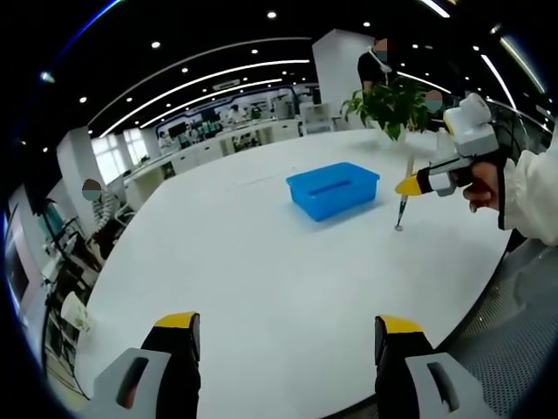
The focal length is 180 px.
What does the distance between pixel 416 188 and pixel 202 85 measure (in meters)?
6.13

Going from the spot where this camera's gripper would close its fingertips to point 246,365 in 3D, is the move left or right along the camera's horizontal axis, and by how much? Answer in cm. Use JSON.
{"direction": "left", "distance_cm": 4.9}

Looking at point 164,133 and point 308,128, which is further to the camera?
point 164,133

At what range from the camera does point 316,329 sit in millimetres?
178

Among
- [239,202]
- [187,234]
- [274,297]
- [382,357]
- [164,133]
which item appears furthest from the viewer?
[164,133]

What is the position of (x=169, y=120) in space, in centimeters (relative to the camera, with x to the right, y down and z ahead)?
(-380.5, -339.3, 419.3)

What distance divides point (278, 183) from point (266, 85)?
5827 millimetres

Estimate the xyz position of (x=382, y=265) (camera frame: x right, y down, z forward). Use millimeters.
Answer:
(129, 54, 228)

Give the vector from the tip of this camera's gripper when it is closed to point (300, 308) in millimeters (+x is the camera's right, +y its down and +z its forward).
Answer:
(10, 38, 88)

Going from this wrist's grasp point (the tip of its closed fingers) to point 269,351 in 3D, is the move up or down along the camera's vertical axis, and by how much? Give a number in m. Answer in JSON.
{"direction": "down", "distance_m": 0.075}

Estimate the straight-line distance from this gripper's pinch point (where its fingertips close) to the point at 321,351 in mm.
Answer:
85

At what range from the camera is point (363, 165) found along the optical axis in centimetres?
52.8

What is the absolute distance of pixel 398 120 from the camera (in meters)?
0.51

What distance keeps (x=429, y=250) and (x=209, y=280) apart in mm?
347

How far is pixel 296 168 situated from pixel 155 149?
614.4 cm

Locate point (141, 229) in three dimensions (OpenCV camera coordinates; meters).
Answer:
(-0.485, 0.007, 0.462)

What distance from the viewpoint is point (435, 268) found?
19.8 centimetres

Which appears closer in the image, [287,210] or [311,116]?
[287,210]

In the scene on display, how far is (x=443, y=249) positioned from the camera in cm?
21.8

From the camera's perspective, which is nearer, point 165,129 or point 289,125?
point 289,125

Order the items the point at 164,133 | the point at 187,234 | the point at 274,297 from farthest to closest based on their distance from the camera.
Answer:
1. the point at 164,133
2. the point at 187,234
3. the point at 274,297

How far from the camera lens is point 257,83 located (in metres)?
4.34

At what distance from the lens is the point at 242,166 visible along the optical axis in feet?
2.40

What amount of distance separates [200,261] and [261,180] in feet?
1.09

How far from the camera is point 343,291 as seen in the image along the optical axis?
0.690 feet

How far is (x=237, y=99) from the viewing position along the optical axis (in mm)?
4418
